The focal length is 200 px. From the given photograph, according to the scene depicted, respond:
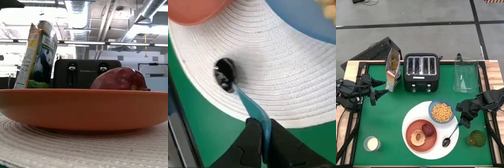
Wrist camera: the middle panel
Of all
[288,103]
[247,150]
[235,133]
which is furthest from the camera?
[235,133]

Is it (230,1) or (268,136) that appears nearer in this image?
(268,136)

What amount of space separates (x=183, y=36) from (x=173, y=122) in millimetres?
1542

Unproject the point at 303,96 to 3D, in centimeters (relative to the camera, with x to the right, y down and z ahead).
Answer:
(4.9, 1.2, 19.2)

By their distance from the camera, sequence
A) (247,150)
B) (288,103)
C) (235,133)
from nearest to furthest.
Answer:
1. (247,150)
2. (288,103)
3. (235,133)

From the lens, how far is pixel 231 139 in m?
0.26

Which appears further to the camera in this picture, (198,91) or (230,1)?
(198,91)

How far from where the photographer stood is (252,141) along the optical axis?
0.07m

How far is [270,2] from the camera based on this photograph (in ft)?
0.47

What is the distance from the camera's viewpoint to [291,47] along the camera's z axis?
0.20 meters

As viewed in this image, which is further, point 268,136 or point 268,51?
point 268,51

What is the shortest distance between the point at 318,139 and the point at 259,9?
0.14 metres

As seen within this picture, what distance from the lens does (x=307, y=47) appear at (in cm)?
18.7

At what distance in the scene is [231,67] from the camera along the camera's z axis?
22.9 cm

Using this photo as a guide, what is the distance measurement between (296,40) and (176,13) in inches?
6.77

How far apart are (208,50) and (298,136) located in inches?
6.32

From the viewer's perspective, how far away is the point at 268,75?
213 mm

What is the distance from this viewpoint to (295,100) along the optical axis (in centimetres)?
19.7

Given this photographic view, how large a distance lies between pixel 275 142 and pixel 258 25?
166mm

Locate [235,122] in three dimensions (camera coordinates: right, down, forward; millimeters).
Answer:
(-22, 50, 252)

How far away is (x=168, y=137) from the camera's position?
174.9 cm

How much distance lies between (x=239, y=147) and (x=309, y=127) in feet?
0.45

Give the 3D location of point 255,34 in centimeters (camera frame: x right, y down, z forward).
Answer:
(0.3, -5.5, 22.2)
